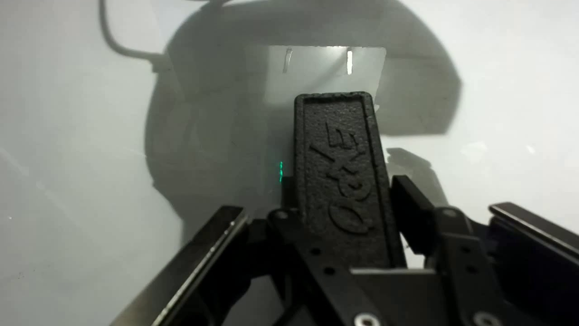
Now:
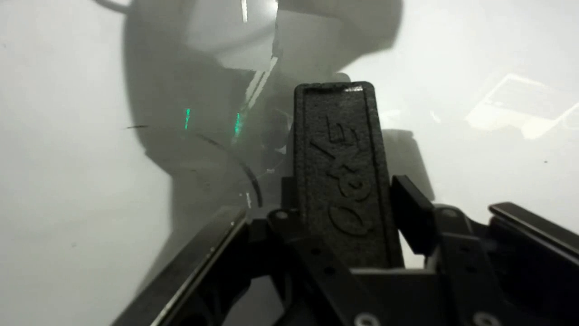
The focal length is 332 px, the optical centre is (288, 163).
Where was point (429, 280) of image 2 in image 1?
on the gripper
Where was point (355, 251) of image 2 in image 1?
moved
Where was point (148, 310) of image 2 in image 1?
on the gripper
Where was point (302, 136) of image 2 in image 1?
moved
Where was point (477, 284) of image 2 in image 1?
on the gripper
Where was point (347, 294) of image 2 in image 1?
on the gripper
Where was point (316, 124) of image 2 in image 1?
moved
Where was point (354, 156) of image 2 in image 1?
moved
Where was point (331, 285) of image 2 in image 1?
on the gripper
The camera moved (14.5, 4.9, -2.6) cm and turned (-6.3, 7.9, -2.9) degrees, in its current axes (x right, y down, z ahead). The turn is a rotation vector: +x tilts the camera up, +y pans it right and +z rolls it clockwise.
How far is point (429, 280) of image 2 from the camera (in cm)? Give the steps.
Match in image 1: it moves with the camera, so can't triangulate
Depth by eye ~ 9.3 cm
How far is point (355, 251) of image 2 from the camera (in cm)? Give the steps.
Match in image 1: it moved, so can't triangulate
Depth by eye ~ 15.3 cm
